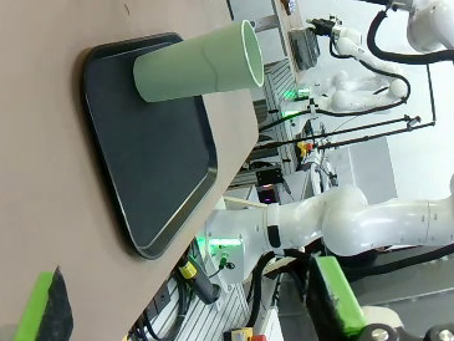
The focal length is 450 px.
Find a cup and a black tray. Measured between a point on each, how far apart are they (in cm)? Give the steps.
Cup: pixel (219, 61), depth ≈ 53.6 cm
Black tray: pixel (156, 148), depth ≈ 61.2 cm
Difference in the image plane ≈ 13.7 cm
Depth difference = 61.2 - 53.6 = 7.6 cm
Straight-line distance = √(difference in the image plane² + depth difference²) = √(13.7² + 7.6²) = 15.7 cm
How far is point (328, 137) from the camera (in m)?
2.765
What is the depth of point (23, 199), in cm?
36.5
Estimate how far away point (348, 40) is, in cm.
238.5
